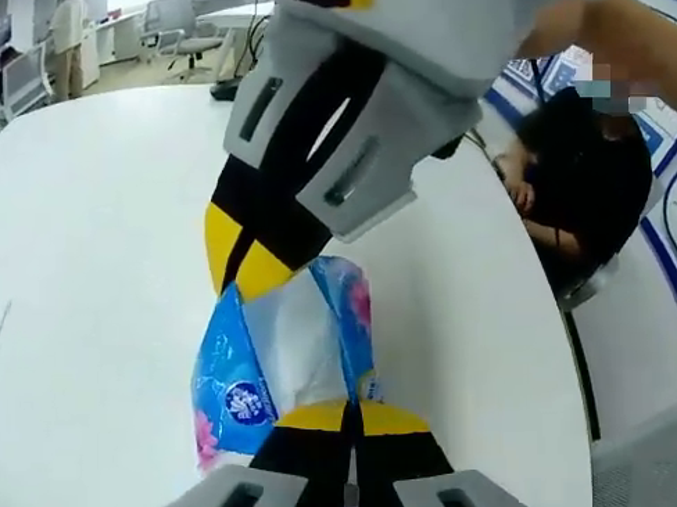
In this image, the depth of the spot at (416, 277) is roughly 9.5 inches.
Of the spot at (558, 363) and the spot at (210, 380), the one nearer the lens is the spot at (210, 380).
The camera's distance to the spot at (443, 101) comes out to 2.8 inches.
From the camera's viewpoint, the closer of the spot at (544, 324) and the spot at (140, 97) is the spot at (544, 324).
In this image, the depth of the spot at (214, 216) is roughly 4.5 inches.
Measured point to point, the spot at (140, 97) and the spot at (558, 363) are 27.7 inches apart.
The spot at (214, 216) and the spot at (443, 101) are 3.7 inches apart.
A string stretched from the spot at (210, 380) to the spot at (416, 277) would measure 7.2 inches.
